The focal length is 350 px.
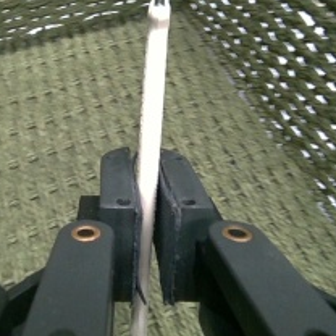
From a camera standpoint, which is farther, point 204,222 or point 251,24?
point 251,24

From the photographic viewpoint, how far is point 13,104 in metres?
0.24

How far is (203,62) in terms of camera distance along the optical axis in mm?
290

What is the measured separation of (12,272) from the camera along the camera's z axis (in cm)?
18.9

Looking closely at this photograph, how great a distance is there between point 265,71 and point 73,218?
0.542ft

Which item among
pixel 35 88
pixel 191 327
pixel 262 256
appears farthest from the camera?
pixel 35 88

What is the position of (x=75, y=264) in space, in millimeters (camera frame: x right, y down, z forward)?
(-16, 17, 61)

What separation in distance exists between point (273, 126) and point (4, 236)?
0.20m

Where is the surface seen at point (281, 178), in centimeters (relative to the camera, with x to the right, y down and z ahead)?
(7.4, 0.7, 25.2)

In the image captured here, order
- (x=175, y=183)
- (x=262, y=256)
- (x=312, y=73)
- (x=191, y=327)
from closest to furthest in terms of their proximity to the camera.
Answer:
(x=262, y=256), (x=175, y=183), (x=191, y=327), (x=312, y=73)

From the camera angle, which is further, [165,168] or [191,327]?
[191,327]

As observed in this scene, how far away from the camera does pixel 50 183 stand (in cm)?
21.9

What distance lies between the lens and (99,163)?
231 mm

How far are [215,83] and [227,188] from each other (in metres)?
0.09

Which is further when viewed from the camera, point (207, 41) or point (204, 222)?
point (207, 41)

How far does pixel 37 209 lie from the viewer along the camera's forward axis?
8.25 inches

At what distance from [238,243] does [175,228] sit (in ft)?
0.05

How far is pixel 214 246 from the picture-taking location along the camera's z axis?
7.3 cm

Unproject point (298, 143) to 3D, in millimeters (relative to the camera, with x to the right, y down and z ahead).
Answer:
(85, -17, 252)

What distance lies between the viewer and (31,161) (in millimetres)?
224

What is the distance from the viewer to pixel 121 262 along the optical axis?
81mm

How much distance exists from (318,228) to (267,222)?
32 mm

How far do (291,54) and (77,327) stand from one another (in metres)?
0.22
